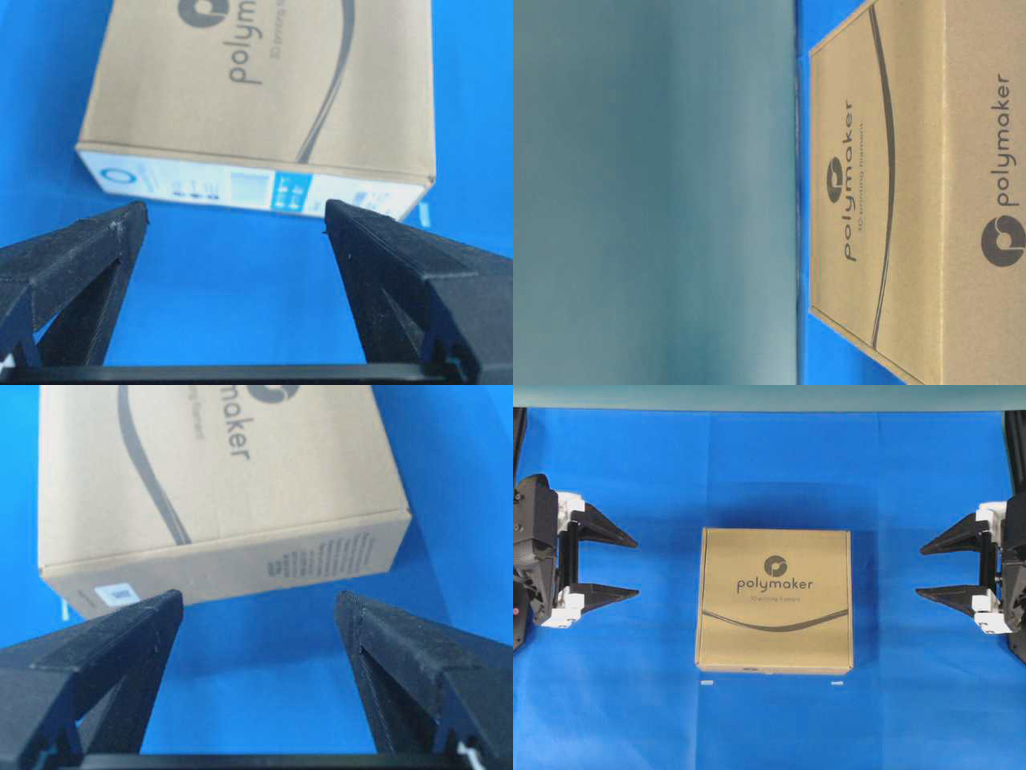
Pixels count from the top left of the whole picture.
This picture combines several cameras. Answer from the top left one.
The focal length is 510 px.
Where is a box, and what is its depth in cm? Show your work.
Position in the image: (264, 105)
Opposite edges: (87, 109), (434, 109)
Size in pixels = 434 - 87 = 347 px
Real size ≈ 19.9 cm
Depth = focal length · real size / size in pixels = 510 · 19.9 / 347 = 29.2 cm
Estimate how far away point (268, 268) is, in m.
0.334
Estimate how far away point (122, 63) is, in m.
0.300
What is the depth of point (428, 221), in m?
0.344
